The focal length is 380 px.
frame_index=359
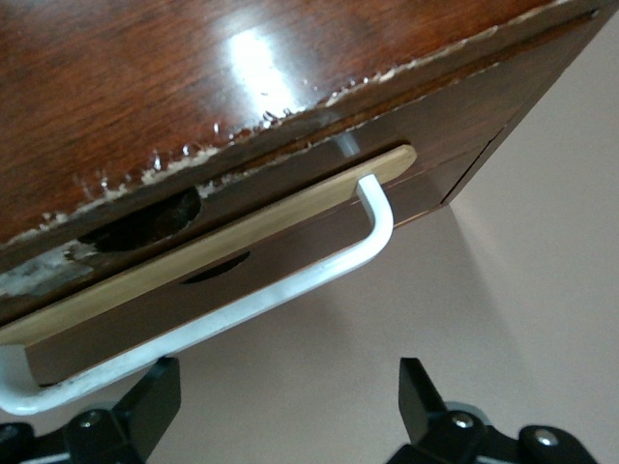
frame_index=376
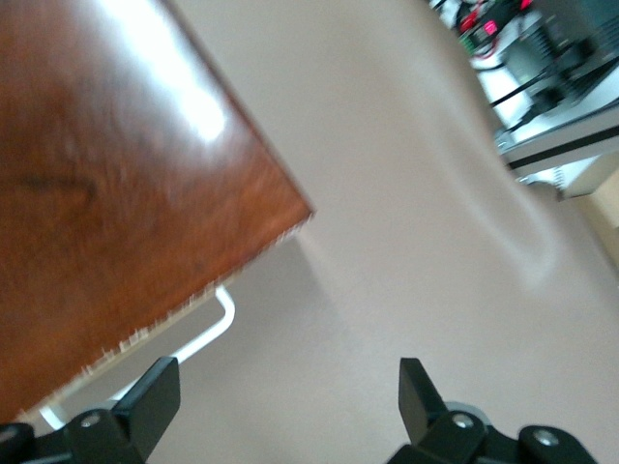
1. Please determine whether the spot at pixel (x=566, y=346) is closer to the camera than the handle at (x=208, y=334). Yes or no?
no
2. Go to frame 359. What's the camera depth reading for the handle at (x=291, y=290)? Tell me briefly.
Somewhere near 14.0 cm.
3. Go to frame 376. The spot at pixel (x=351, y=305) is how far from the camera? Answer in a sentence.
I'd say 48.6 cm.
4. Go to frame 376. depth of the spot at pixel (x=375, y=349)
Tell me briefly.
Approximately 48.9 cm.
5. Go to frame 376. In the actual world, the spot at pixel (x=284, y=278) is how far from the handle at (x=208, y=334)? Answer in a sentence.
My estimate is 11.4 cm.
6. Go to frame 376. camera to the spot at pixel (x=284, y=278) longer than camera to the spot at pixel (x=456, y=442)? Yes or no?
yes
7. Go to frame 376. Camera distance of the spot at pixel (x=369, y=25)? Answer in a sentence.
That's 50.5 cm.
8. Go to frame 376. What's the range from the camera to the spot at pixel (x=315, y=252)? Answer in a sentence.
I'd say 48.2 cm.
